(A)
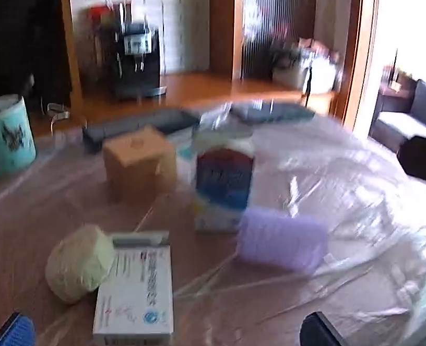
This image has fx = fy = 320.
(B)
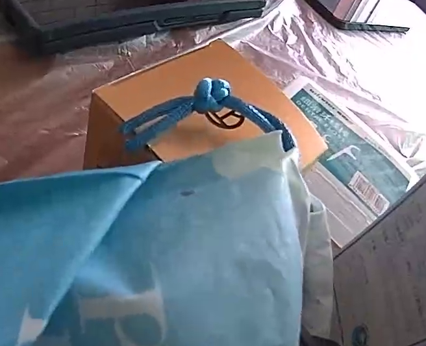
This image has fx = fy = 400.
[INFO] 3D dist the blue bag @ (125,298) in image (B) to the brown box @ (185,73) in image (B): 7.8 cm
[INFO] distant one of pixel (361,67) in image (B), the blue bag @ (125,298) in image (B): Pixel (361,67) in image (B)
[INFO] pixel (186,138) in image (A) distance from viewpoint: 42.5 cm
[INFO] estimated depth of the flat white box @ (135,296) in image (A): 18.7 cm
